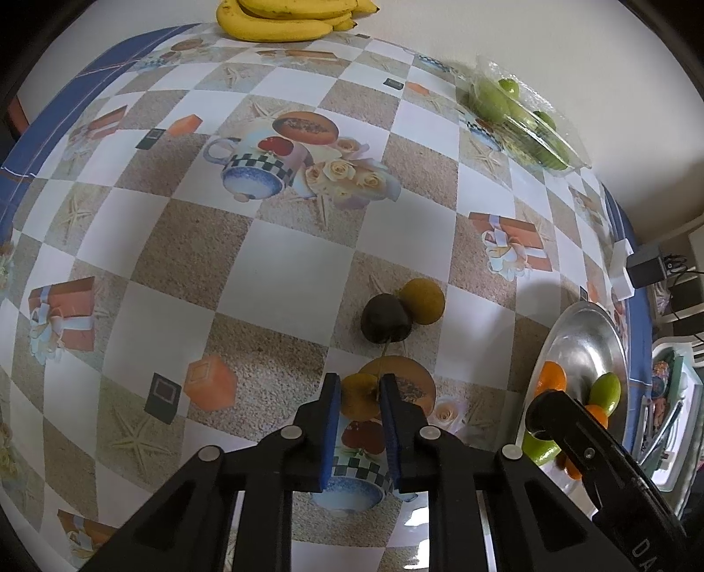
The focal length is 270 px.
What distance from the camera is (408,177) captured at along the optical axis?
18.3cm

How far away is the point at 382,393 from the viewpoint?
10.6cm

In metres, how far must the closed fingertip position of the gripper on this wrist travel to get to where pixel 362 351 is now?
0.022

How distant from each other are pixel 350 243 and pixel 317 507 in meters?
0.157

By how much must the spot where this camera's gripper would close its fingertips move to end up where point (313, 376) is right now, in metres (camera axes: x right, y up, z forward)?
(-0.022, -0.001, 0.009)

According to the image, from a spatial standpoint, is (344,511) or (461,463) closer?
(461,463)

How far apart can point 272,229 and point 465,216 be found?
14.2 cm

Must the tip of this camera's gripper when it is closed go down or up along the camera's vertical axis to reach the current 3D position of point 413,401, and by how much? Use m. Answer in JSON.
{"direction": "down", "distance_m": 0.019}

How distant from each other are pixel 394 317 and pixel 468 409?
85 mm

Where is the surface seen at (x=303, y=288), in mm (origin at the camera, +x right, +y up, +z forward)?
(-29, 12, 148)

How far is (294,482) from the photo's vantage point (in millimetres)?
63

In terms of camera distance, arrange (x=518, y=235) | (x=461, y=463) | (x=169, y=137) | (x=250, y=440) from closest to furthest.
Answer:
(x=461, y=463)
(x=250, y=440)
(x=169, y=137)
(x=518, y=235)

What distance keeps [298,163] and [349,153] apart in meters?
0.039

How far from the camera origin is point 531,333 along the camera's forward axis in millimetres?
184

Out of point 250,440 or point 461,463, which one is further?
point 250,440

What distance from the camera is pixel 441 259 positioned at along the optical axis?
175 mm

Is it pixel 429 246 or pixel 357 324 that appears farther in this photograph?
pixel 429 246

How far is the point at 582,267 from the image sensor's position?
0.752 ft

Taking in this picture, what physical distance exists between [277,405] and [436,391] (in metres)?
0.093

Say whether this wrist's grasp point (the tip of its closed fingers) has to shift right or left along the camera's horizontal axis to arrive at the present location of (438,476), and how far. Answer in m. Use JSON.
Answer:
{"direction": "right", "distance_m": 0.022}

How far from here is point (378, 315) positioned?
13.6cm

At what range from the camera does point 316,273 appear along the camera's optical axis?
152 millimetres

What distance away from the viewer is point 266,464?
6.3cm

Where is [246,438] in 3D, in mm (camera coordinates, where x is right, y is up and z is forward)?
(-58, -67, 122)

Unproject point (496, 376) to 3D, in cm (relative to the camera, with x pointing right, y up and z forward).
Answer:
(9.8, -4.7, 16.8)

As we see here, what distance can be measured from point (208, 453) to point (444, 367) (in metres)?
0.138

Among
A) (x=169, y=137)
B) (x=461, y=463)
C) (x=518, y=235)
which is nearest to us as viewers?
(x=461, y=463)
